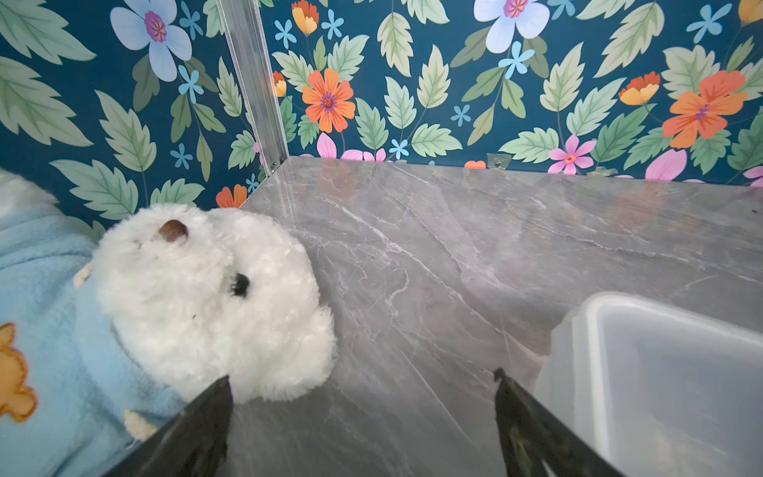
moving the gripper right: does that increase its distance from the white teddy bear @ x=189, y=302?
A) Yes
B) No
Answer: A) Yes
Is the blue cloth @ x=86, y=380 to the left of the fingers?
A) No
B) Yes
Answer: B) Yes
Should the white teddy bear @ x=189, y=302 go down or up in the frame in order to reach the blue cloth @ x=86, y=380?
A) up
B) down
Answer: B) down
